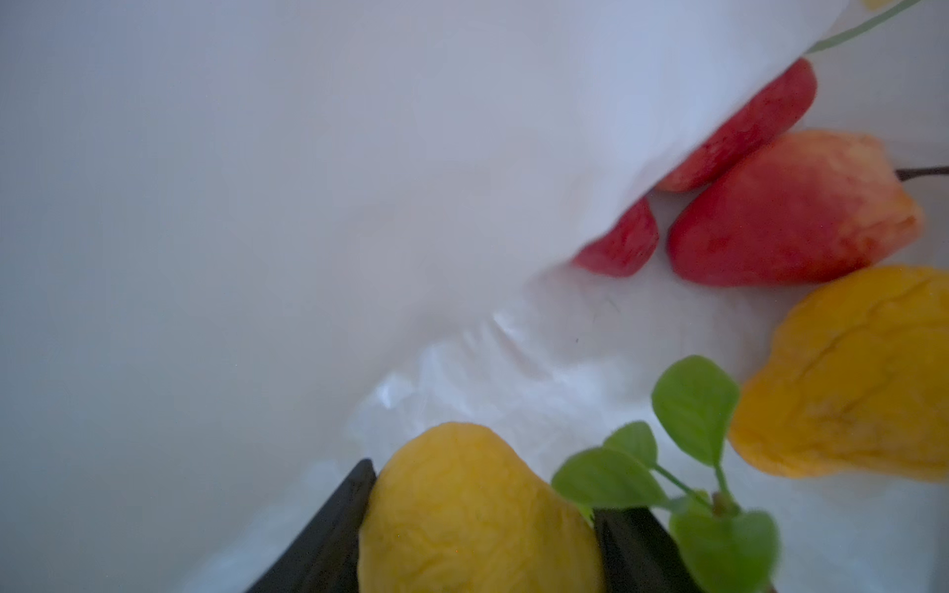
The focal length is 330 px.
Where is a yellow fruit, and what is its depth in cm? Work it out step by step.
Position in the image: (469, 526)
Edges: (367, 508), (575, 508)
Apparent size = 575 - 367 = 208 px
Real size ≈ 4.9 cm
Depth = focal length · real size / apparent size = 330 · 4.9 / 208 = 7.8 cm
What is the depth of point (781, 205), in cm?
12.6
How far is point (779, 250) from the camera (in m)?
0.129
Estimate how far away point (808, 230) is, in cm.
12.2
